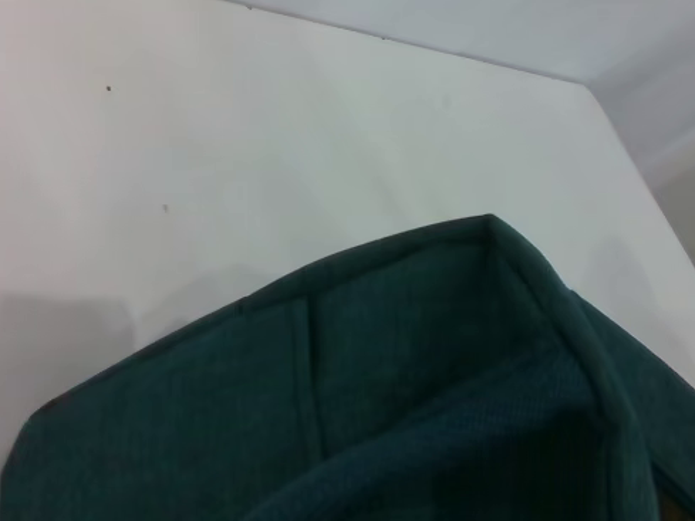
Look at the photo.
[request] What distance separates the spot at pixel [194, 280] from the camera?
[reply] 357 millimeters
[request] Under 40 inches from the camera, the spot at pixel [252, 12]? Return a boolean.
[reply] True
